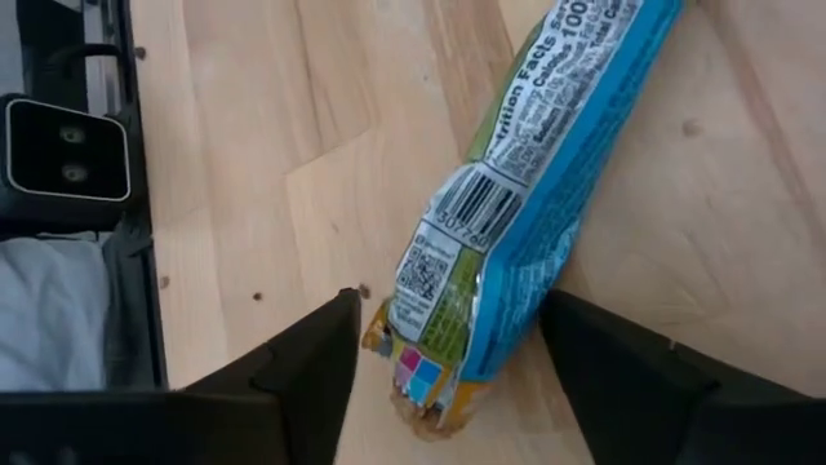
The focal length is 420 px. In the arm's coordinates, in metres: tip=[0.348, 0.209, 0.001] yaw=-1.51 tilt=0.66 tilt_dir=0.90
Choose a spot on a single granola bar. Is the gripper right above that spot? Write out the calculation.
Single granola bar: pixel (516, 220)
Going straight down, the gripper lands at: (455, 305)
Error right in the picture ≈ 0.020 m
Error up in the picture ≈ 0.020 m
Picture right, in the arm's axes = (cos(yaw), sin(yaw)) = (cos(-1.51), sin(-1.51)) = (0.061, -0.998)
Picture up, in the arm's axes = (-sin(yaw), cos(yaw)) = (0.998, 0.061)
Move = error right · picture right + error up · picture up = 0.020 · (0.061, -0.998) + 0.020 · (0.998, 0.061) = (0.021, -0.019) m
Goal = tip + move = (0.348, 0.209) + (0.021, -0.019) = (0.369, 0.190) m
Distance to move = √(0.021² + (-0.019)²) = 0.028 m
Lined up (within 0.02 m)? 0.028 ≥ 0.02, so no
